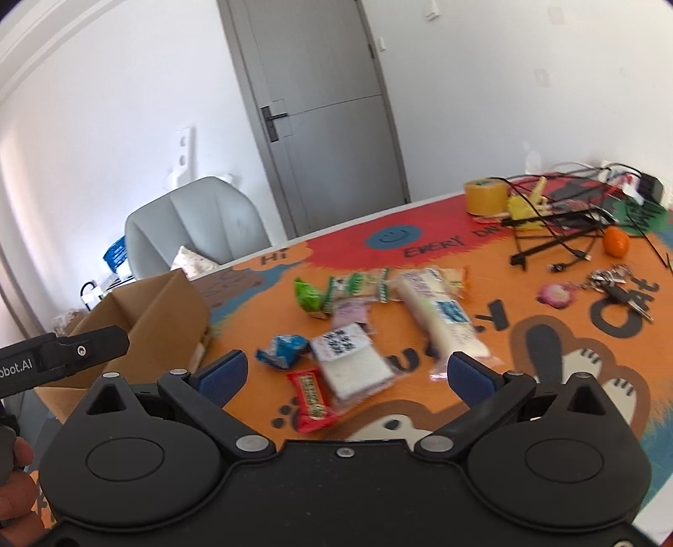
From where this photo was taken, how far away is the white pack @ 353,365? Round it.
Around 0.26 m

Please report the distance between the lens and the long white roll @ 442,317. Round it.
Around 0.26 m

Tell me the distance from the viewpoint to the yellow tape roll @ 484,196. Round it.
Around 0.49 m

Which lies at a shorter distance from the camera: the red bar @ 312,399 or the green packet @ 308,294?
The red bar

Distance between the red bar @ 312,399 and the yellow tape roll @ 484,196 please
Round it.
Around 0.44 m

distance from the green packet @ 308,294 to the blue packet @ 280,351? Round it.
Around 0.09 m

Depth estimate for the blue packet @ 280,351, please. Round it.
Around 0.30 m

